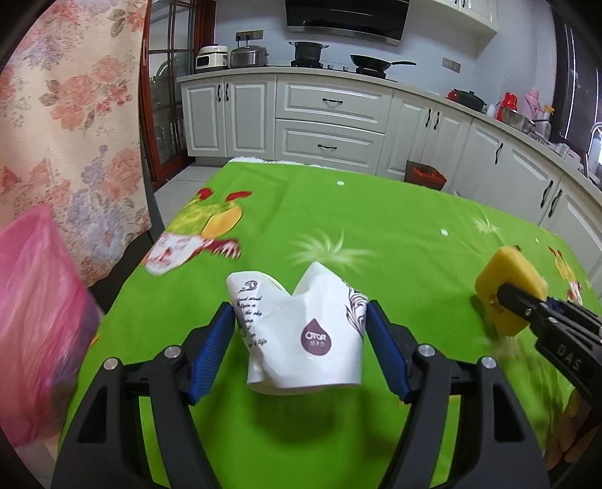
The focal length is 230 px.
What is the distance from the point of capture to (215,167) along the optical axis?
176.0 centimetres

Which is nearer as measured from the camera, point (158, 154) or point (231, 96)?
point (231, 96)

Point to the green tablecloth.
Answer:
(358, 226)

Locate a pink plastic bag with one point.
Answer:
(38, 320)

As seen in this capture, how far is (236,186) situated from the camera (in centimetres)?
28.6

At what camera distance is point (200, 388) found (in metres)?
0.07

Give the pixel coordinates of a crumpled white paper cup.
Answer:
(301, 339)

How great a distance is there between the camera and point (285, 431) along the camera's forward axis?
99mm

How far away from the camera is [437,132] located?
1.21 metres

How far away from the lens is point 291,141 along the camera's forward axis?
4.895 ft

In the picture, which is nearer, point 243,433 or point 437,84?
point 243,433

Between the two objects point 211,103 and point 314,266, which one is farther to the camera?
point 211,103

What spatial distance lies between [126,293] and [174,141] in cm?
206.8

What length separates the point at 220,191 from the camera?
276 millimetres

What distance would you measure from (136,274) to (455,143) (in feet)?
5.79

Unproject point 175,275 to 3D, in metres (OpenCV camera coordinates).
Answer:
(-0.104, 0.024, 0.175)

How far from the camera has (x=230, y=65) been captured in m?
1.31

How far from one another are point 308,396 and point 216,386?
55 millimetres

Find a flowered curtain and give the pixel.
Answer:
[67,113]

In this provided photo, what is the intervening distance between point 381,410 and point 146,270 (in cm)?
21.3

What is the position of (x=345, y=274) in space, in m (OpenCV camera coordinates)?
(0.038, 0.022, 0.189)
